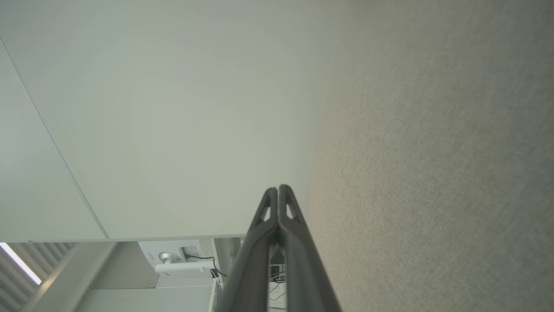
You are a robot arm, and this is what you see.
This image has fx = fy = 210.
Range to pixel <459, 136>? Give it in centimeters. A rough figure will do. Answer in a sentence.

It's about 14 centimetres away.

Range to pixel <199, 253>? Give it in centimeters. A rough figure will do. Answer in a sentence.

It's about 130 centimetres away.

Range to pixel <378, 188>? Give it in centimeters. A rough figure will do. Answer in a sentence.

It's about 23 centimetres away.

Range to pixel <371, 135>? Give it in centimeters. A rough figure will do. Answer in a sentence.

It's about 24 centimetres away.

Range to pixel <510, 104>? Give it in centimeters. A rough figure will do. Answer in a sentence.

It's about 11 centimetres away.

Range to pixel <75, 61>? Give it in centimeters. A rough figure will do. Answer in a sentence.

It's about 50 centimetres away.

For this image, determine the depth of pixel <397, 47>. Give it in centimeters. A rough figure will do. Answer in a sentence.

The camera is 19 centimetres from pixel <397, 47>.

